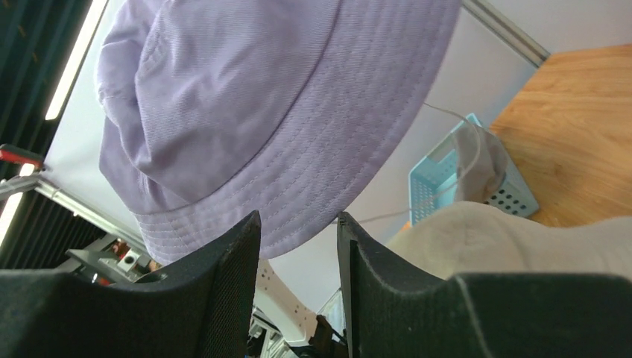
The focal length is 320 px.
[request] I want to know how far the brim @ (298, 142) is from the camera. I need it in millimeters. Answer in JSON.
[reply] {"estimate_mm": 161}
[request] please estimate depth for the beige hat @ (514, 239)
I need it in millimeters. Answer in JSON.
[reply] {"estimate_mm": 198}
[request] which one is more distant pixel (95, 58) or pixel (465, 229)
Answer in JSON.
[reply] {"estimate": "pixel (95, 58)"}
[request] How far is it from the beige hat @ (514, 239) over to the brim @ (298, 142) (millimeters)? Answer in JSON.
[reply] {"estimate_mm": 149}
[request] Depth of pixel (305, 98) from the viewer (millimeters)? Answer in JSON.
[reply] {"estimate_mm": 160}
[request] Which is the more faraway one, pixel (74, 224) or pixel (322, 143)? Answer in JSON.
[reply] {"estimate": "pixel (74, 224)"}
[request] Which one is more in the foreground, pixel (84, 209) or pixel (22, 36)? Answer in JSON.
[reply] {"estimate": "pixel (84, 209)"}
